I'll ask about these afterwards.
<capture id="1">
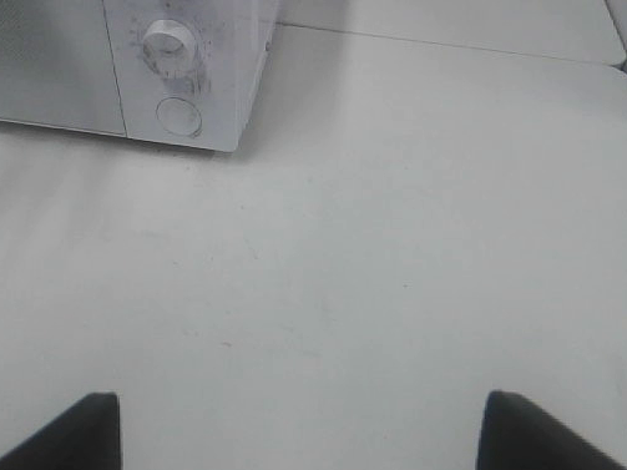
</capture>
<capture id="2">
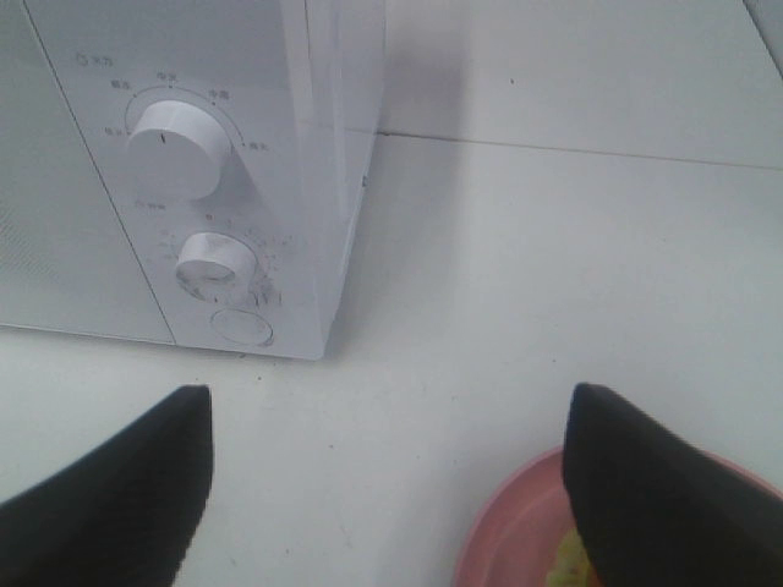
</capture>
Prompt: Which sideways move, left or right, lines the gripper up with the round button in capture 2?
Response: left

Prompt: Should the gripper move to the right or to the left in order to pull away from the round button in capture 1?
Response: right

